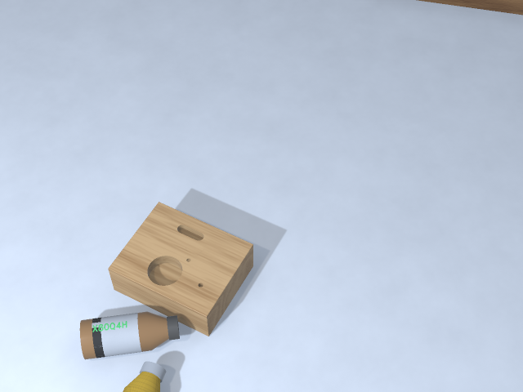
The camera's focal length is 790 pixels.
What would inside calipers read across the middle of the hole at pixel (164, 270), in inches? 2 inches
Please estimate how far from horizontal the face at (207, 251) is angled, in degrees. 0 degrees
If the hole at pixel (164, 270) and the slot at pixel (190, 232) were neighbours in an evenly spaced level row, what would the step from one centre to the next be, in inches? 3 inches
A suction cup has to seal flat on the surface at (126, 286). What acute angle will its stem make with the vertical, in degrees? 90 degrees
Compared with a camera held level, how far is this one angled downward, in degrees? 53 degrees
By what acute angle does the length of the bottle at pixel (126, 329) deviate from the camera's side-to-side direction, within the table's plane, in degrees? 9 degrees
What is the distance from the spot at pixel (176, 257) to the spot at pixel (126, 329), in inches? 5 inches
